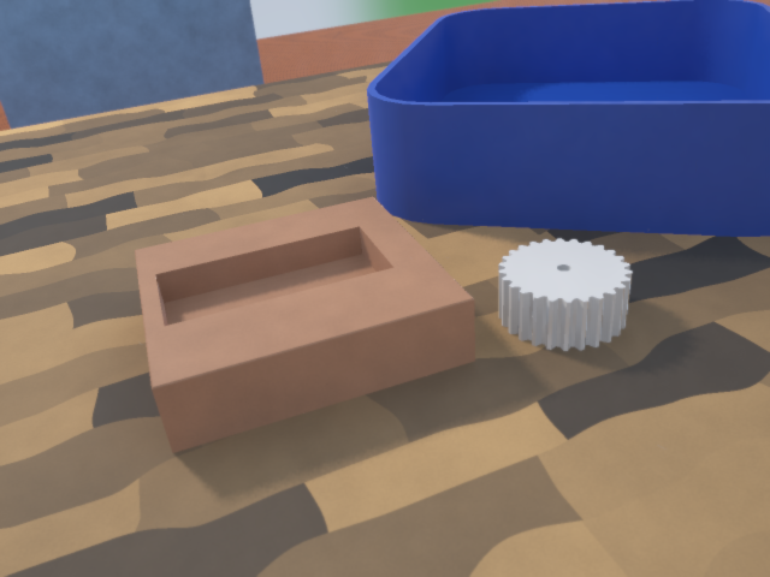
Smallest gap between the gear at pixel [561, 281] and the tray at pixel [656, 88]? Approximately 6 centimeters
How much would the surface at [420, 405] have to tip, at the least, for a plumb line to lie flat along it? Approximately 90 degrees
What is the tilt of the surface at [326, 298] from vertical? Approximately 90 degrees
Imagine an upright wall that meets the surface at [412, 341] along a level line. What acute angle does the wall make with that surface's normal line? Approximately 90 degrees
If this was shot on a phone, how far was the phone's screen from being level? Approximately 59 degrees
